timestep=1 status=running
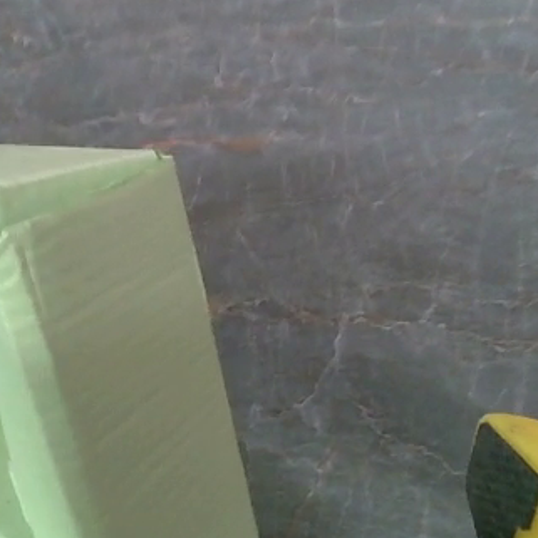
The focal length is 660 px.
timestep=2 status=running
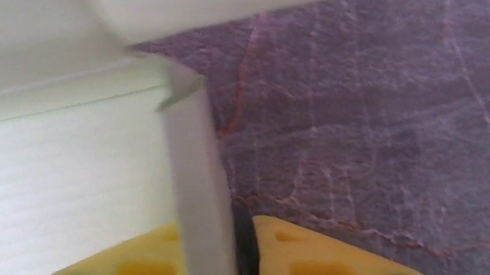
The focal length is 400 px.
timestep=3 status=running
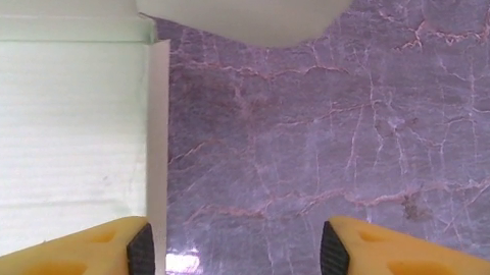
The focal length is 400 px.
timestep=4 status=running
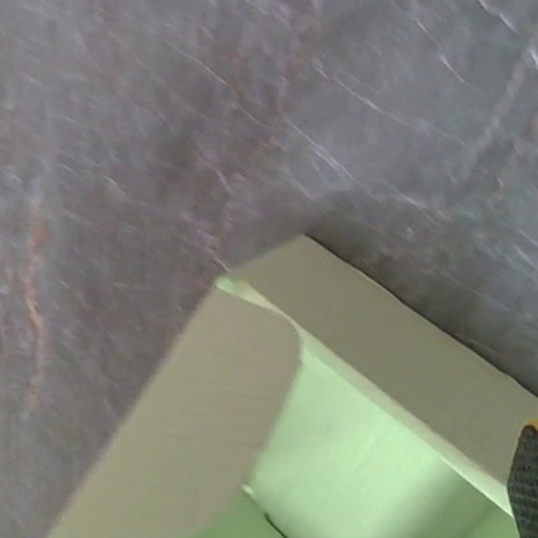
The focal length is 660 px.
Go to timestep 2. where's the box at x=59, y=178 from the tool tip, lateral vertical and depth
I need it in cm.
4.5 cm to the left; 0.6 cm up; 1.2 cm forward
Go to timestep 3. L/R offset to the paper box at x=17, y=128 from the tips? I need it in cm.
7.5 cm to the left
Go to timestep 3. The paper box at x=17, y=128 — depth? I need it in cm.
13.6 cm
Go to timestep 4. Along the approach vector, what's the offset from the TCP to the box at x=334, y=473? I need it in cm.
11.6 cm
